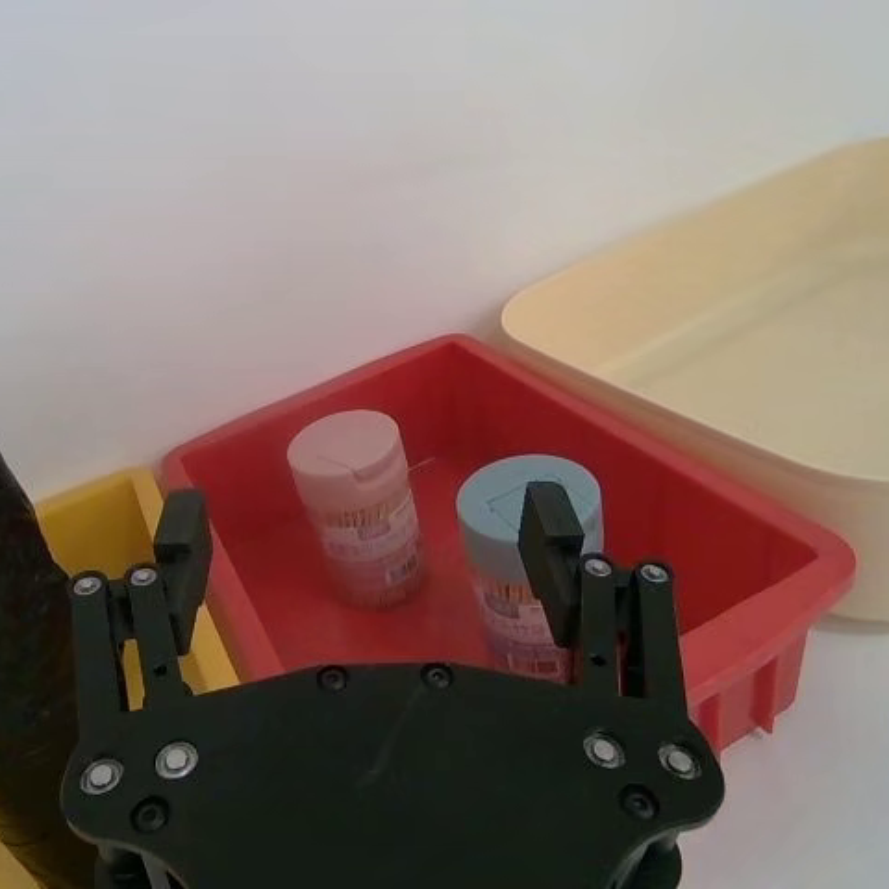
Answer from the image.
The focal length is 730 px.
Query: Longest side of the pink-lidded jar at pixel (349, 462) — how long? Roughly is fine. Reply in plain English.
Result: close to 9 cm
Query: In this image, is the pink-lidded jar at pixel (349, 462) narrower than 2 cm? Write 1 for yes and 0 for no.
Result: 0
Query: Range to the pink-lidded jar at pixel (349, 462)? Roughly is fine. Reply in plain English.
Result: The depth is 31 cm.
